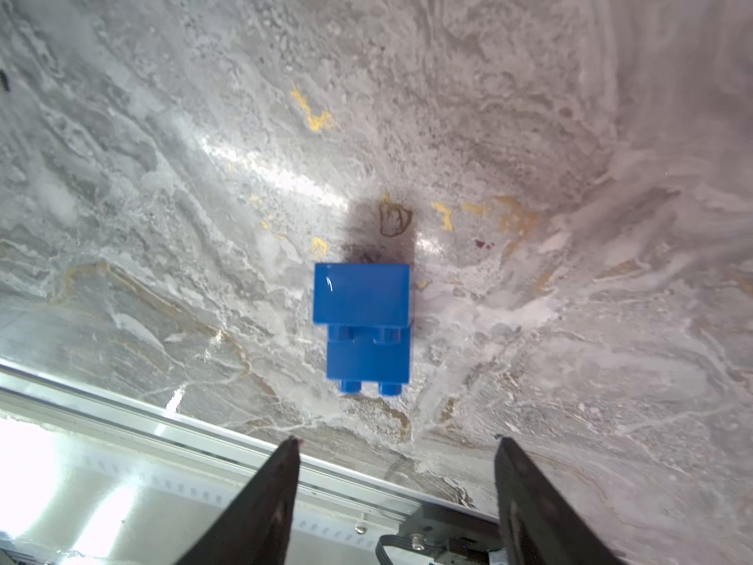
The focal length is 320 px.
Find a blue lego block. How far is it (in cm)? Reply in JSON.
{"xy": [362, 295], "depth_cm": 10.5}
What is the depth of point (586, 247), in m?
0.120
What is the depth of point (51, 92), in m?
0.109
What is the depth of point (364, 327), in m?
0.113
